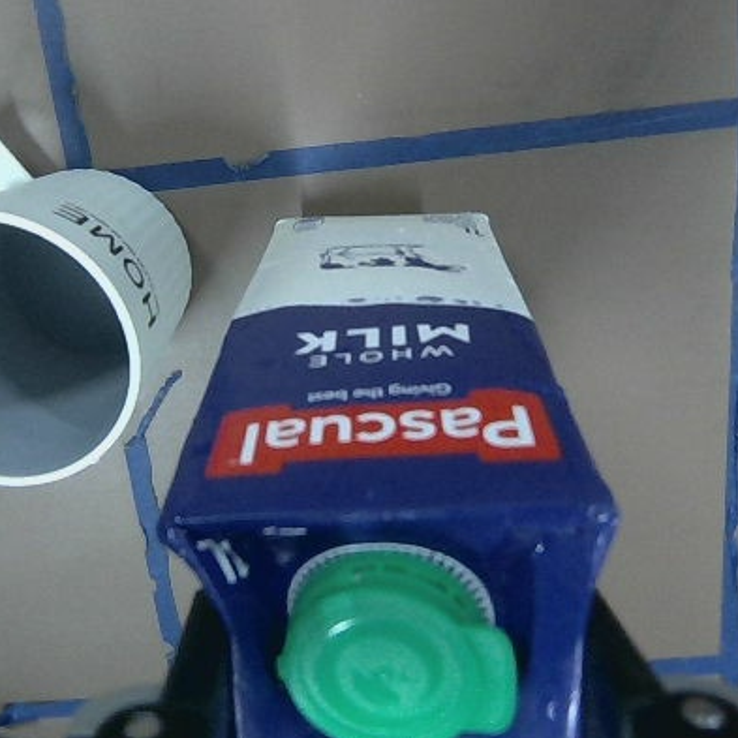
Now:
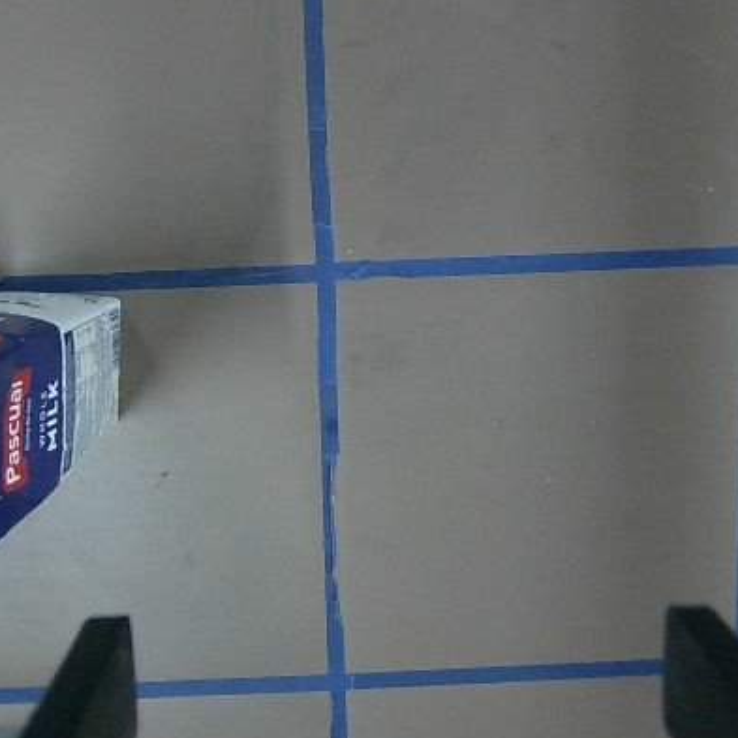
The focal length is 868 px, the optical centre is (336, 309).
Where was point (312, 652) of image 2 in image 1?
[701, 630]
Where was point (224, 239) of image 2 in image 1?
[599, 69]
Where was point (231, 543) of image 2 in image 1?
hidden
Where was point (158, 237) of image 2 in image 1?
[498, 74]
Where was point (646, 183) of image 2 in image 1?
out of view
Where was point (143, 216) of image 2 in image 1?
[475, 44]
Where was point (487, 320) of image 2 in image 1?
out of view
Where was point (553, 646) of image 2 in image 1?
out of view
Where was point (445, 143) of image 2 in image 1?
out of view
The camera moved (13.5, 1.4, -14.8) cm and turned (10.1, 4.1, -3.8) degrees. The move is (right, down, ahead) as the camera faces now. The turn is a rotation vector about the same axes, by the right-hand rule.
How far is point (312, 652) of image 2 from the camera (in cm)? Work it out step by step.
In image 1: (701, 630)
Lens distortion: small
With the camera's turn undone = (701, 630) rotated by (-10.1, -4.1, 3.8) degrees = (630, 830)
Disparity in x = 630 - 312 = 318 px
Pixels from centre = 630 - 336 = 294 px
Depth = (focal length * move right - pixels from centre * move ahead) / disparity = (868 * 13.5 - 294 * (-14.8)) / 318 = (11718 - (-4351.2)) / 318 = 16069.2 / 318 = 50.5 cm
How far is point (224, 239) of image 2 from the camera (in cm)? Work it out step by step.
In image 1: (599, 69)
Lens distortion: small
With the camera's turn undone = (599, 69) rotated by (-10.1, -4.1, 3.8) degrees = (535, 245)
Disparity in x = 535 - 224 = 311 px
Pixels from centre = 535 - 336 = 199 px
Depth = (focal length * move right - pixels from centre * move ahead) / disparity = (868 * 13.5 - 199 * (-14.8)) / 311 = (11718 - (-2945.2)) / 311 = 14663.2 / 311 = 47.1 cm
